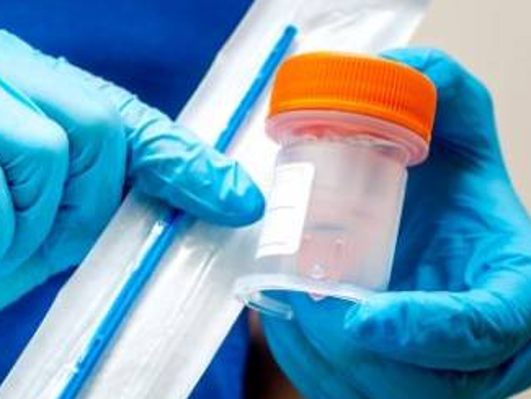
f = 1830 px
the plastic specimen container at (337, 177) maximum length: 0.076 m
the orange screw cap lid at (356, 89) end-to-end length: 0.045 m
